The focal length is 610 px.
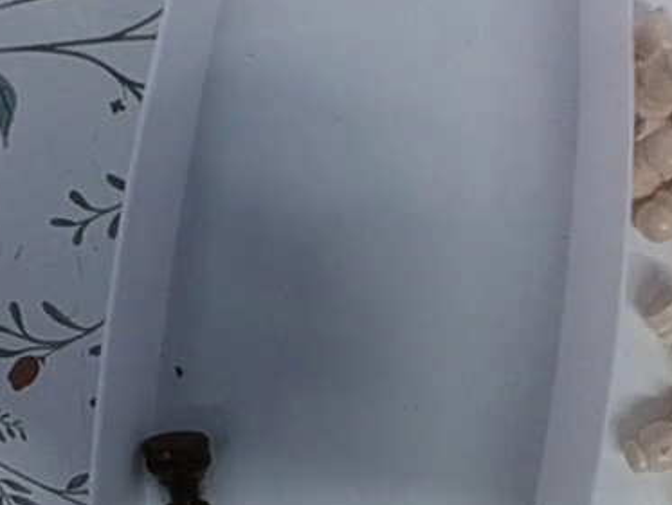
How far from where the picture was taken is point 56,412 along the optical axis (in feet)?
0.475

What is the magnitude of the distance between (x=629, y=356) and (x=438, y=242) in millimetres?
58

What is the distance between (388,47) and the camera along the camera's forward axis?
154 mm

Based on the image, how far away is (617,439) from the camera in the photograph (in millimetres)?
140

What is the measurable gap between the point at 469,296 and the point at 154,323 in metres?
0.075

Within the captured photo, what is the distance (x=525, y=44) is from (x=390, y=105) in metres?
0.042

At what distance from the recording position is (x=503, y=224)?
14.9 cm

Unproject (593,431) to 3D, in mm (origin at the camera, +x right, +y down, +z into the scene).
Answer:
(55, 37, 119)

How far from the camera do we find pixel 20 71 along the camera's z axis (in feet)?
0.509

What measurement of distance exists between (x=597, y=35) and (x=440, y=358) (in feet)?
0.301

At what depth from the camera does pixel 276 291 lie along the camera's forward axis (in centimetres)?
14.6

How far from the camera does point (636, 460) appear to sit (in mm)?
136

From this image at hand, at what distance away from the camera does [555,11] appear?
0.511 ft

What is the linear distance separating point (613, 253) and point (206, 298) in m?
0.094

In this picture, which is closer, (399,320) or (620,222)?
(620,222)

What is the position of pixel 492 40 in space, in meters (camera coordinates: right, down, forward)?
(0.042, -0.057, 0.154)

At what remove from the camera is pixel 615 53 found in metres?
0.131

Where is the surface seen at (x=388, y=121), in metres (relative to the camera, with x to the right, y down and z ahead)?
(0.013, -0.033, 0.152)

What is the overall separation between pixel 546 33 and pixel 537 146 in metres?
0.034

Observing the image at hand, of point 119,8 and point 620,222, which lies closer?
point 620,222

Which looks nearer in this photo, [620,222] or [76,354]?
[620,222]
